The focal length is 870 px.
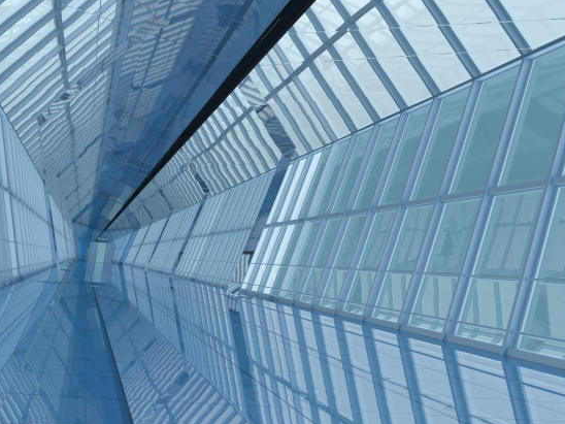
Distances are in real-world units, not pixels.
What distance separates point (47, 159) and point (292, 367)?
98.6 ft

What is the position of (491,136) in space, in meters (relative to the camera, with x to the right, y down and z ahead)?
(8.78, -3.10, 36.94)

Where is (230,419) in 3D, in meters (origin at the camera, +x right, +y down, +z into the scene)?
(-0.28, 1.07, 5.19)

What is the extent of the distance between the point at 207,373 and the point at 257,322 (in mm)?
7205

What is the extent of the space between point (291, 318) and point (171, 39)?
20.3ft

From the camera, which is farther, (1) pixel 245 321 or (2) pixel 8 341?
(1) pixel 245 321

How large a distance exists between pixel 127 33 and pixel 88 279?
1943 cm

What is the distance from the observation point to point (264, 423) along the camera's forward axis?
16.9ft

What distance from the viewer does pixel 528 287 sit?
11.9 meters

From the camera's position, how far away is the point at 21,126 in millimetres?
24600

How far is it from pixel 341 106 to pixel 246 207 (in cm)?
1967

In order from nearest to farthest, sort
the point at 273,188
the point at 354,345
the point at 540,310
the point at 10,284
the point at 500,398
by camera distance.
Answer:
the point at 500,398, the point at 354,345, the point at 10,284, the point at 273,188, the point at 540,310

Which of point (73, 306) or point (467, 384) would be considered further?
point (73, 306)

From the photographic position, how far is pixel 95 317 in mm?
12445

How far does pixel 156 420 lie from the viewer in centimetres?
496

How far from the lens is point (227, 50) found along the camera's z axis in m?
12.0

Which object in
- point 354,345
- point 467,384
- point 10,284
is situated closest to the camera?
point 467,384

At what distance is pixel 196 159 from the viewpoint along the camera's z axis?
26.7 m

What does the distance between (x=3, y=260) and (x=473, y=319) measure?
18927 millimetres

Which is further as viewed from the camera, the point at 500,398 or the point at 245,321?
the point at 245,321

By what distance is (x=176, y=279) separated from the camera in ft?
145

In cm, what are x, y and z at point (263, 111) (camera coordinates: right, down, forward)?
(-39, -198, 1767)

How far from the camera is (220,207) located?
44987 millimetres
